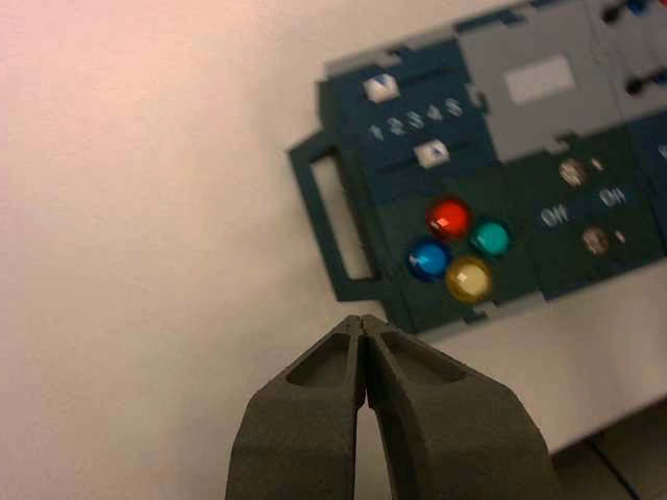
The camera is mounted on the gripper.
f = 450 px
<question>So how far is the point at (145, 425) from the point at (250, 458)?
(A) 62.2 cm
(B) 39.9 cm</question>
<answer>(B)</answer>
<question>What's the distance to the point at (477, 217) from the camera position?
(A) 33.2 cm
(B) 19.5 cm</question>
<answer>(A)</answer>
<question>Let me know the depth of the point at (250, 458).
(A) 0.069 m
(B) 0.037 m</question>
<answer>(A)</answer>
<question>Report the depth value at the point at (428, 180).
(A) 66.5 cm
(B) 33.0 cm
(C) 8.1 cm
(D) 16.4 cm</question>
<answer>(B)</answer>
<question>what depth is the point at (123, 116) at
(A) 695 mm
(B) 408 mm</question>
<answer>(B)</answer>
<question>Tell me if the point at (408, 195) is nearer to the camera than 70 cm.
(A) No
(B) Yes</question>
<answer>(B)</answer>
